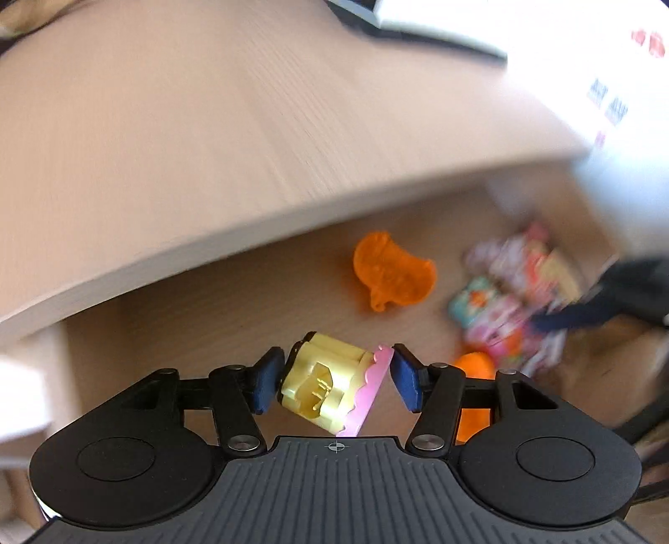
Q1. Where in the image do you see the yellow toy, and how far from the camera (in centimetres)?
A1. (319, 384), 11.9 cm

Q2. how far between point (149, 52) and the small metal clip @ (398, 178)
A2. Small metal clip not found.

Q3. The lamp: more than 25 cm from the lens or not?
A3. No lamp in view.

